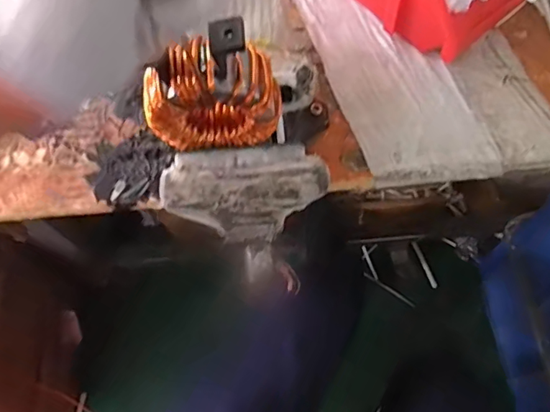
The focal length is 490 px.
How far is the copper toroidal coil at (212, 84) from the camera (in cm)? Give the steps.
Edge pixels: (142, 87), (280, 87)
Actual size ≈ 7.7 cm
Apparent size = 280 - 142 = 138 px
Depth = focal length * actual size / apparent size = 490 * 7.7 / 138 = 27.3 cm
